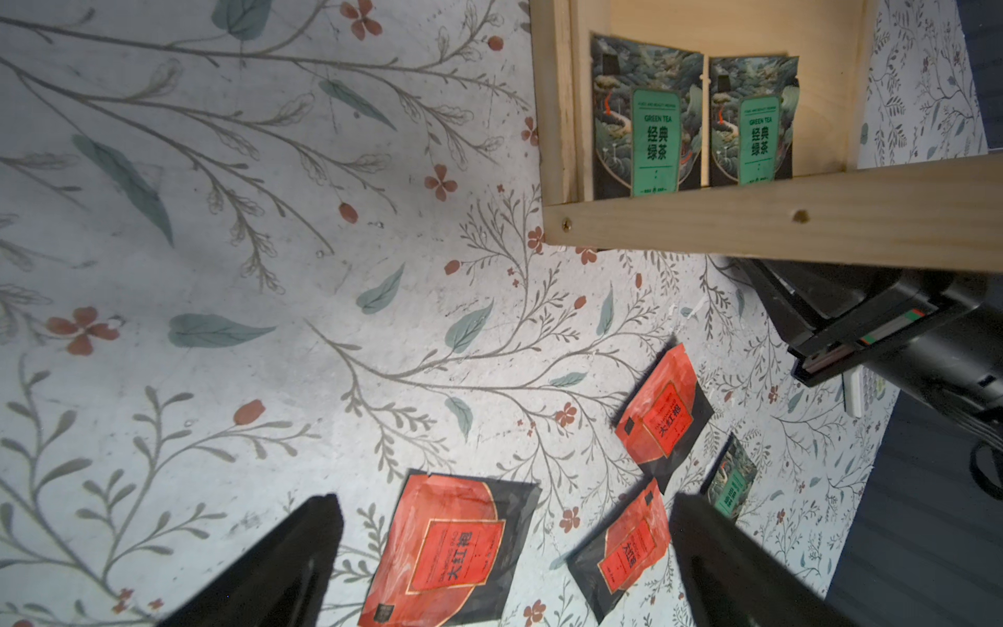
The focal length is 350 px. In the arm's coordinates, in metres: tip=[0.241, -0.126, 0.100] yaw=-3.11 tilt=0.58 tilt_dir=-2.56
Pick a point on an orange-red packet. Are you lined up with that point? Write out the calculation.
Orange-red packet: pixel (607, 565)
Going straight down, the gripper lands at: (413, 395)
Gap right in the picture ≈ 0.133 m
Gap up in the picture ≈ -0.147 m
Picture right, in the arm's axes = (cos(yaw), sin(yaw)) = (cos(-3.11), sin(-3.11)) = (-1.000, -0.032)
Picture up, in the arm's axes = (-sin(yaw), cos(yaw)) = (0.032, -1.000)
Move = gap right · picture right + gap up · picture up = 0.133 · (-1.000, -0.032) + (-0.147) · (0.032, -1.000) = (-0.138, 0.143) m
Target = tip + move = (0.241, -0.126) + (-0.138, 0.143) = (0.103, 0.017) m
Length of the move = √((-0.138)² + 0.143²) = 0.199 m
Lined up (within 0.02 m)? 0.199 ≥ 0.02, so no
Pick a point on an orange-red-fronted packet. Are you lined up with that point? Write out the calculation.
Orange-red-fronted packet: pixel (461, 521)
Going straight down, the gripper lands at: (413, 395)
Gap right in the picture ≈ 0.023 m
Gap up in the picture ≈ -0.072 m
Picture right, in the arm's axes = (cos(yaw), sin(yaw)) = (cos(-3.11), sin(-3.11)) = (-1.000, -0.032)
Picture up, in the arm's axes = (-sin(yaw), cos(yaw)) = (0.032, -1.000)
Move = gap right · picture right + gap up · picture up = 0.023 · (-1.000, -0.032) + (-0.072) · (0.032, -1.000) = (-0.025, 0.071) m
Target = tip + move = (0.241, -0.126) + (-0.025, 0.071) = (0.216, -0.055) m
Length of the move = √((-0.025)² + 0.071²) = 0.075 m
Lined up (within 0.02 m)? 0.075 ≥ 0.02, so no
